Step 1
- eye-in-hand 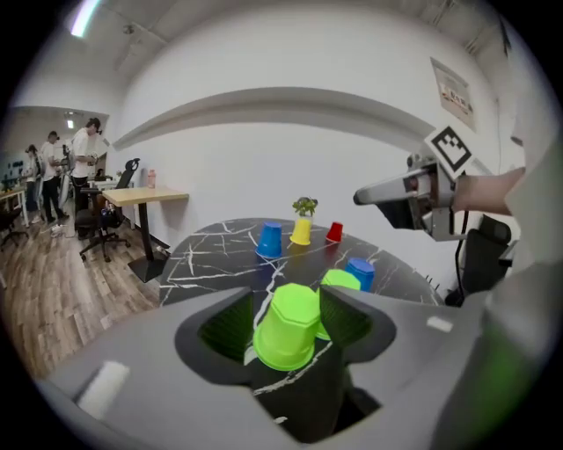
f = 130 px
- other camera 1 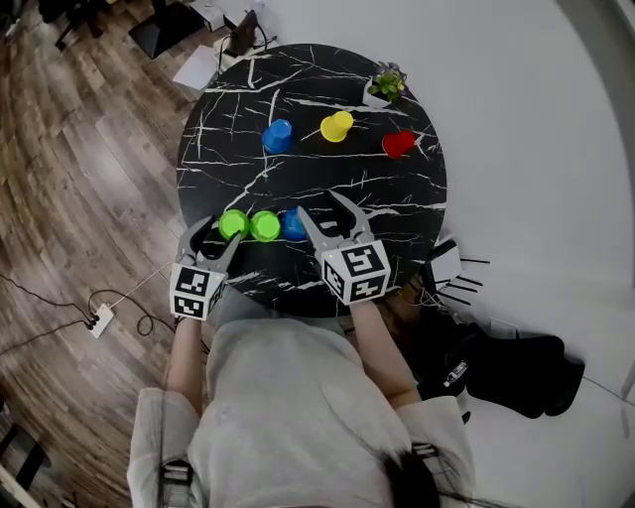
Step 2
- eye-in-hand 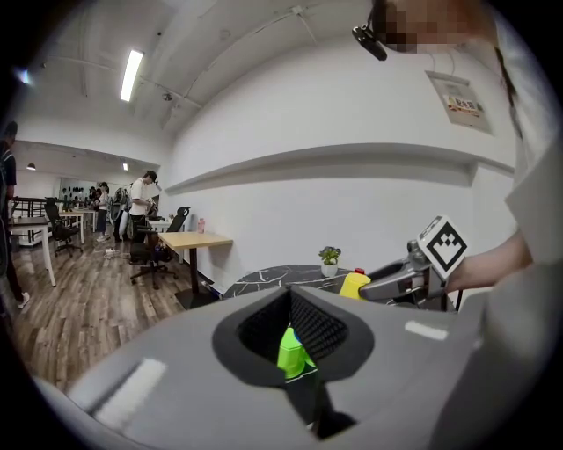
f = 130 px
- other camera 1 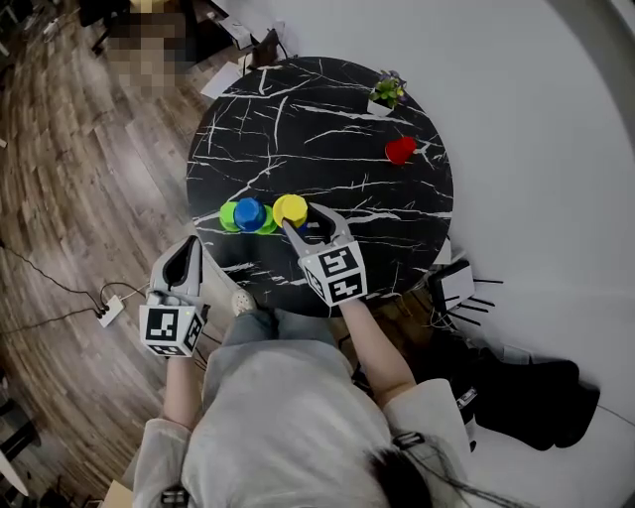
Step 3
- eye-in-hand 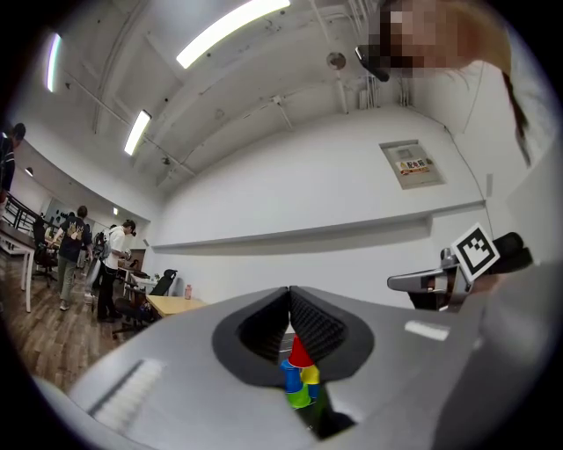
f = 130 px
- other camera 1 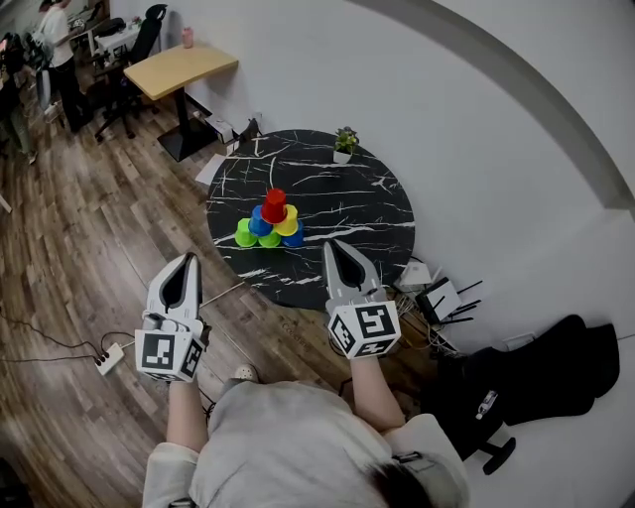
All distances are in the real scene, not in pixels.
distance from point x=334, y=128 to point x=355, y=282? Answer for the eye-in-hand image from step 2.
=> 88.6 cm
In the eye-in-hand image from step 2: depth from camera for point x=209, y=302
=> 119.3 cm
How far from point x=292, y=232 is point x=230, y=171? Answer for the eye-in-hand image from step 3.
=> 144.0 cm
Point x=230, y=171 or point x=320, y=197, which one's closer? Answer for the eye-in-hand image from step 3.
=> point x=320, y=197
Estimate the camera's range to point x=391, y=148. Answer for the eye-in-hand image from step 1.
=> 62.2 cm
